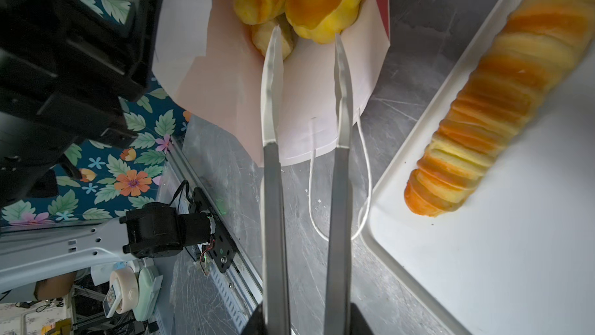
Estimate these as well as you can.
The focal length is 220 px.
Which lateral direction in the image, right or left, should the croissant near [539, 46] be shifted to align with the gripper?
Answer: left
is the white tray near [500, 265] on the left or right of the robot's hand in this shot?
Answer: right
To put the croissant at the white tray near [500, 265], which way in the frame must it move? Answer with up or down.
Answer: down
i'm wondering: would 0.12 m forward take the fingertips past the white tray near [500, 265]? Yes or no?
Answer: yes
